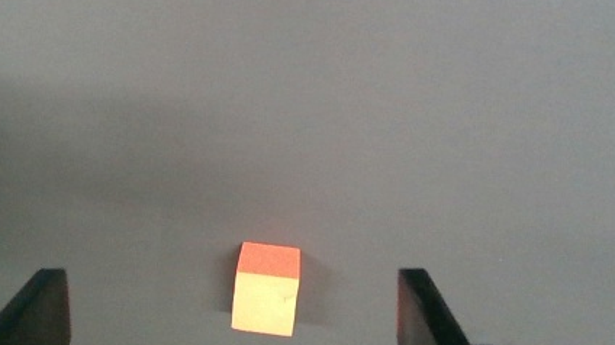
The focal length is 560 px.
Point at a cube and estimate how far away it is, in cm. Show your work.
Pixel: (270, 268)
Opposite edges: (261, 332), (271, 245)
Size in the image = √((271 - 261)² + (332 - 245)²) = 88 px
True size ≈ 8.3 cm
Distance from the camera = focal length × true size / size in the image = 560 × 8.3 / 88 = 52.8 cm
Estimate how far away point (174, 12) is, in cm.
54.3
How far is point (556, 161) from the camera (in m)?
0.548
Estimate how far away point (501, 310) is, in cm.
58.4
